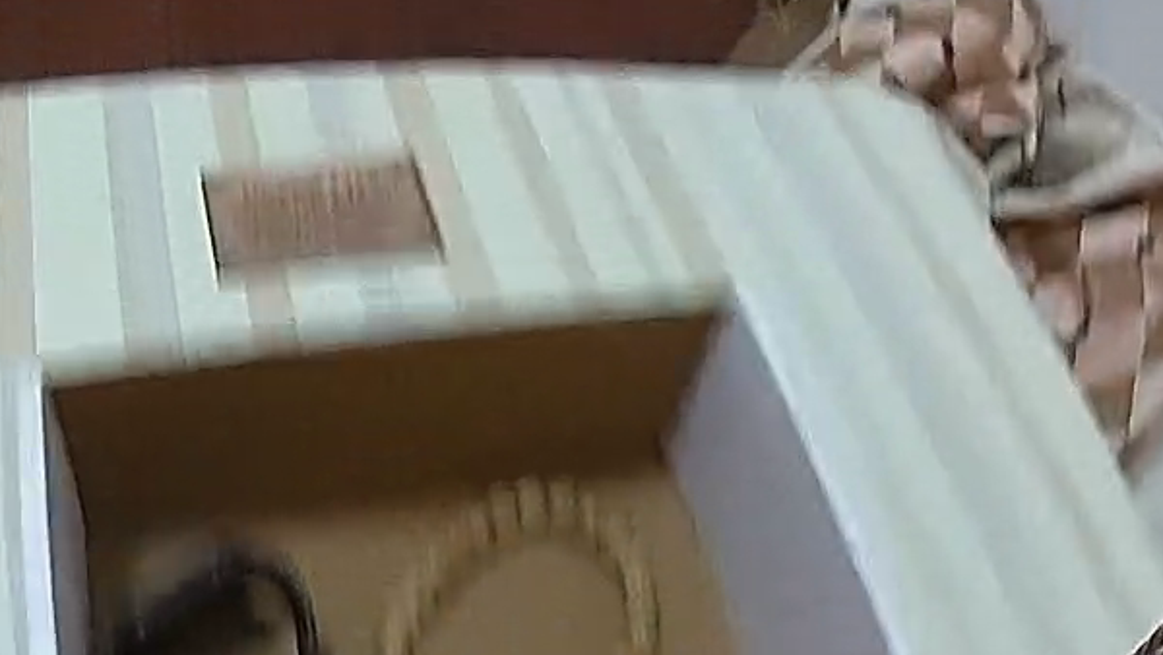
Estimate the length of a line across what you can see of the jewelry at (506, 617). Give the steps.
Real size ≈ 7.6 cm
Edges: (381, 640), (656, 591)
Size in the image = sqrt((656 - 381)^2 + (640 - 591)^2) = 279 px
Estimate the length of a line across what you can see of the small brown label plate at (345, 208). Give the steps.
Real size ≈ 7.4 cm
Edges: (210, 226), (430, 203)
Size in the image = sqrt((430 - 210)^2 + (226 - 203)^2) = 221 px
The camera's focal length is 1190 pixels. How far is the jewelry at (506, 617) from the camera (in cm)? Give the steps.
Depth = focal length * real size / size in the image = 1190 * 7.6 / 279 = 32.4 cm
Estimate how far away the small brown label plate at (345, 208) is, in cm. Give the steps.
Depth = focal length * real size / size in the image = 1190 * 7.4 / 221 = 39.8 cm
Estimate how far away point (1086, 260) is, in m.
0.74
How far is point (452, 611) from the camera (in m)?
0.32
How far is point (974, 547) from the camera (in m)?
0.35
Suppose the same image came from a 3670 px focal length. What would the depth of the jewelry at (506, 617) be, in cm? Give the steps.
Depth = focal length * real size / size in the image = 3670 * 7.6 / 279 = 100.0 cm
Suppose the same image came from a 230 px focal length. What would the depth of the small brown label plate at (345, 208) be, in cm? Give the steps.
Depth = focal length * real size / size in the image = 230 * 7.4 / 221 = 7.7 cm
